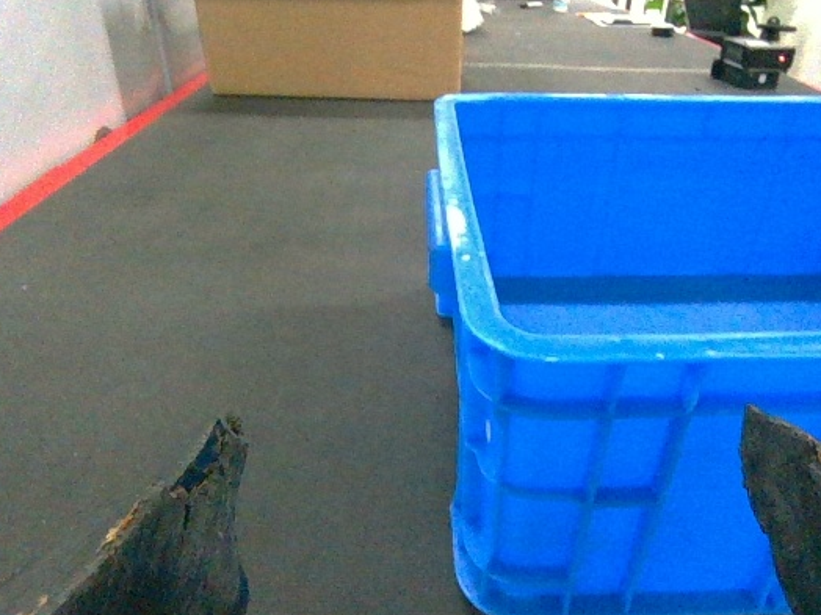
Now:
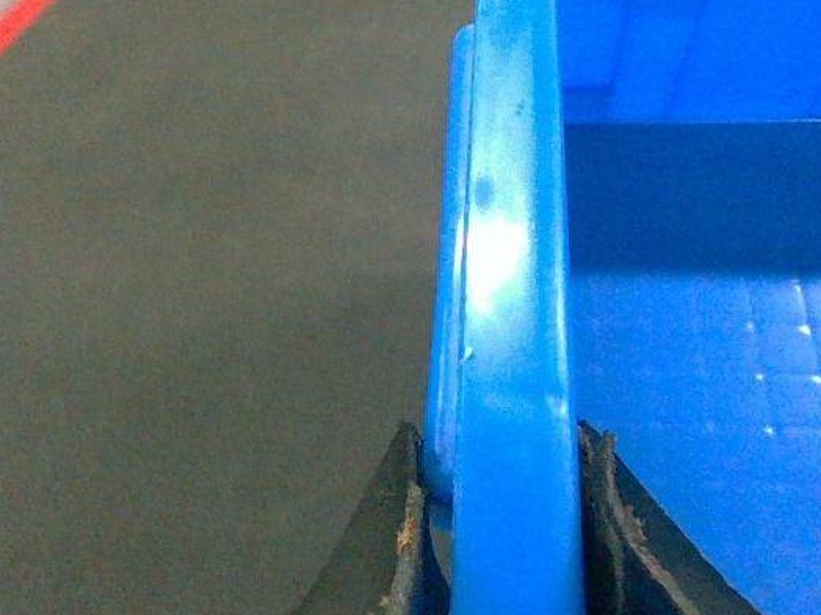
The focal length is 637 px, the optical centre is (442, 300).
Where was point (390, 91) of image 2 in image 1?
[368, 206]
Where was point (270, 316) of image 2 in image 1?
[297, 314]
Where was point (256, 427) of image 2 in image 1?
[295, 367]
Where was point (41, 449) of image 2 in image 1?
[133, 386]
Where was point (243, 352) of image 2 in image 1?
[280, 331]
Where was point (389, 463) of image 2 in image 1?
on the gripper
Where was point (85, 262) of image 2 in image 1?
[148, 295]
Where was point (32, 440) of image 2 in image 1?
[125, 382]
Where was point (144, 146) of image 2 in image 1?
[185, 235]
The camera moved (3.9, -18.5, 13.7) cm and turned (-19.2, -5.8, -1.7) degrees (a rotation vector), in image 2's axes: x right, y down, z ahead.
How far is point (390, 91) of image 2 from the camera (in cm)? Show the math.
Match in image 1: (368, 206)
Lens distortion: small
With the camera's turn undone = (368, 206) rotated by (19.2, 5.8, 1.7) degrees = (435, -33)
Parallax in y = -33 - 91 = -124 px
Pixels from centre = -33 - 300 = -333 px
Depth = (focal length * move down - pixels from centre * move ahead) / parallax = (637 * (-18.5) - (-333) * 13.7) / (-124) = (-11784.5 - (-4562.1)) / (-124) = -7222.4 / (-124) = 58.2 cm
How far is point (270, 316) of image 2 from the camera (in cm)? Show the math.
Match in image 1: (297, 314)
Lens distortion: small
With the camera's turn undone = (297, 314) rotated by (19.2, 5.8, 1.7) degrees = (361, 92)
Parallax in y = 92 - 316 = -224 px
Pixels from centre = 92 - 300 = -208 px
Depth = (focal length * move down - pixels from centre * move ahead) / parallax = (637 * (-18.5) - (-208) * 13.7) / (-224) = (-11784.5 - (-2849.6)) / (-224) = -8934.9 / (-224) = 39.9 cm
